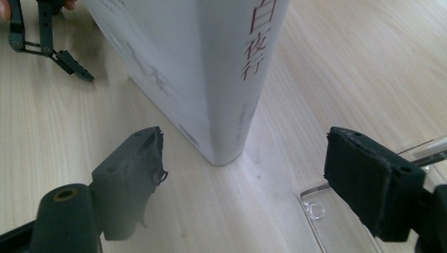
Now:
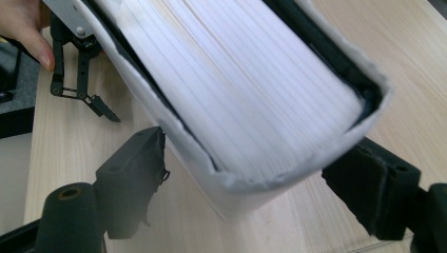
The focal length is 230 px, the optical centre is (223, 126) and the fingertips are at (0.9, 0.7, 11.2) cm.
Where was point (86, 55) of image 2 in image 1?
[48, 5]
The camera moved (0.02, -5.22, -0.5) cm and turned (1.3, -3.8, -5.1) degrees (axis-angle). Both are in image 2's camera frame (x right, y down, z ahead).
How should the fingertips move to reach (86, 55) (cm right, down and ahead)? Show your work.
Match in image 1: (48, 5)
Lens distortion: small
Without the rotation = (48, 5) rotated by (-1.3, 3.8, 5.1) degrees = (83, 3)
Shift in y = 3 - 55 = -52 px
Pixels from centre = 3 - 126 = -123 px
Depth = (focal length × move down - pixels from centre × move ahead) / shift = (230 × (-5.22) - (-123) × (-0.5)) / (-52) = (-1200.6 - 61.5) / (-52) = -1262.1 / (-52) = 24.3 cm
Right of the camera = (x - centre x) × depth / focal length = (86 - 223) × 24.3 / 230 = -14.5 cm
Down from the camera = (y - centre y) × depth / focal length = (55 - 126) × 24.3 / 230 = -7.5 cm
From the fingertips = (right, down, depth) - fingertips = (-14.5, -7.5, 24.3) - (0.9, 0.7, 11.2) = (-15.4, -8.2, 13.1) cm
Would closing now pinch that exact spot? no
